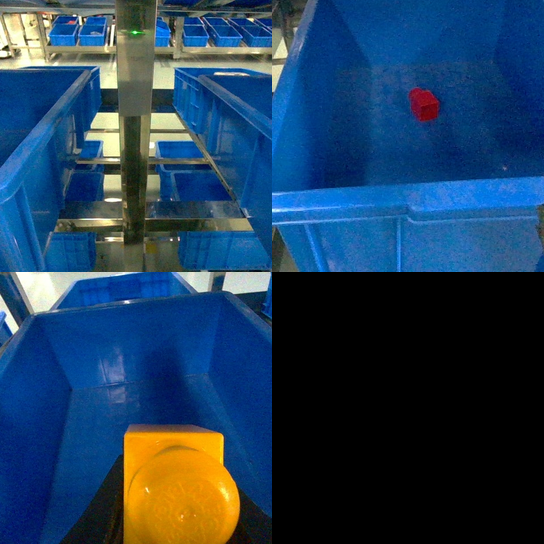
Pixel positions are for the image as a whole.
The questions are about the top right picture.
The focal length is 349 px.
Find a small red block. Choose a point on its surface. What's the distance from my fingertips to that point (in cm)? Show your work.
Where the fingertips would meet: at (395, 195), depth: about 10.1 cm
Small red block: at (423, 104), depth: about 54.8 cm
Forward = object depth - fingertip depth = 54.8 - 10.1 = 44.7 cm
Right of the fingertips: about 8.3 cm
Down from the fingertips: about -4.2 cm
Straight-line distance = sqrt(forward^2 + right^2 + down^2) = sqrt(44.7^2 + 8.3^2 + (-4.2)^2) = 45.7 cm
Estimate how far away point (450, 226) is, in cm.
25.6
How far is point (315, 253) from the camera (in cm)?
27.7
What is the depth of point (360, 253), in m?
0.286
